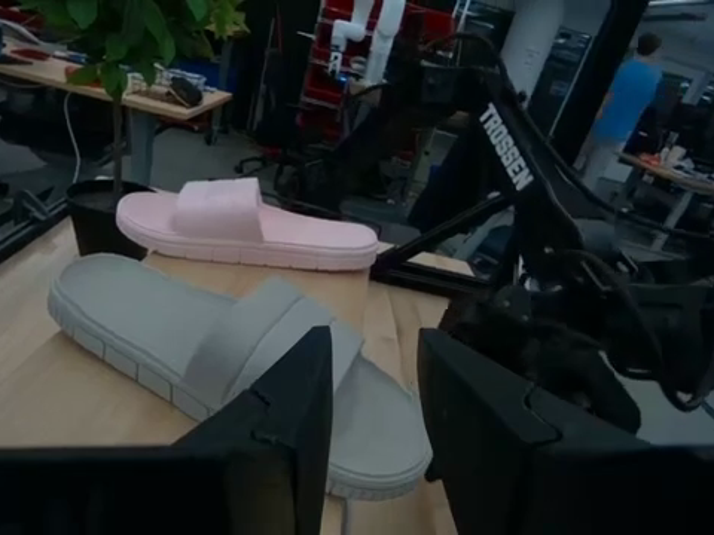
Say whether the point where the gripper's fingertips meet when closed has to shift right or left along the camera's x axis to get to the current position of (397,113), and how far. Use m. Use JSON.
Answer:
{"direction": "right", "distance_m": 0.043}

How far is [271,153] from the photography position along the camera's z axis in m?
4.55

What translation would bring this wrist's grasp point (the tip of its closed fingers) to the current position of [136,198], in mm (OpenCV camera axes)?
(-216, -87, 342)

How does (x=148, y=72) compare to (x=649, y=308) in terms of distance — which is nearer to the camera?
(x=649, y=308)

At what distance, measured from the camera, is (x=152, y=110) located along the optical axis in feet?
6.38

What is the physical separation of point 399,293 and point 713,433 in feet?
8.80

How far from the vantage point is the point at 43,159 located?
271.2cm

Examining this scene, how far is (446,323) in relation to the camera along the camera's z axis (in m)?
0.40

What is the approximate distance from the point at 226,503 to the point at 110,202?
26.37 inches

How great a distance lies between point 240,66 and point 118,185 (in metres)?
4.48

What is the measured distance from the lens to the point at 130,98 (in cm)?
195.3

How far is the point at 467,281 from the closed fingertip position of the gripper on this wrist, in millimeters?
824

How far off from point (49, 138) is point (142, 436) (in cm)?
281.3

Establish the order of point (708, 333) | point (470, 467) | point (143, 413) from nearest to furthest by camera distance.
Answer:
point (470, 467)
point (143, 413)
point (708, 333)

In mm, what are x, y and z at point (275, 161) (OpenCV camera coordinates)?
(-747, -975, 4401)

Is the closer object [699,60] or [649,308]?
[649,308]

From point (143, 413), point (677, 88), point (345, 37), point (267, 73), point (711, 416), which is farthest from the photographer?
point (677, 88)

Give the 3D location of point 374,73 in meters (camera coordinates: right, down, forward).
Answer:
(0.086, -1.005, 2.508)

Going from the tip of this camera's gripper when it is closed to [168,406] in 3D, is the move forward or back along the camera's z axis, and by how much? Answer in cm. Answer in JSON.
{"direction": "forward", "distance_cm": 17.0}

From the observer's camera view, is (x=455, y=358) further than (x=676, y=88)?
No

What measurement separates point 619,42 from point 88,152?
2632mm

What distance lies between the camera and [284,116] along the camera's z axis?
4.51 m

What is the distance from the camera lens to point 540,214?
16.62 inches

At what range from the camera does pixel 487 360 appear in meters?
0.09

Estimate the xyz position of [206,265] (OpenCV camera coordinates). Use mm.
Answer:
(-133, -2, 416)

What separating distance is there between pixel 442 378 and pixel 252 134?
4.94 metres

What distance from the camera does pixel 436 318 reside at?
31.04 inches
